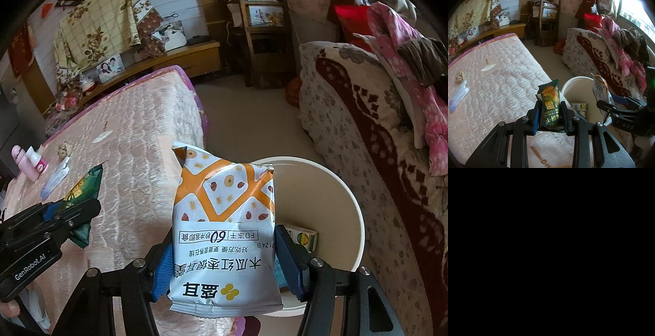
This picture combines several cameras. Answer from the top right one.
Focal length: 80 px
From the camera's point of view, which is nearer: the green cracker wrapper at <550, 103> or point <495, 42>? The green cracker wrapper at <550, 103>.
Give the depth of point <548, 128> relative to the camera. 0.082 meters.
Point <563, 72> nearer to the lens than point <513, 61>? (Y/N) N.
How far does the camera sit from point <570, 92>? 0.438 meters.
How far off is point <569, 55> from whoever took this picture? 0.822 meters.
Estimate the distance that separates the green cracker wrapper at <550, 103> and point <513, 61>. 0.247 meters.
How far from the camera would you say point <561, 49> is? 1.089 meters.
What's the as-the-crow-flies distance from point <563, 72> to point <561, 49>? 0.424 meters.
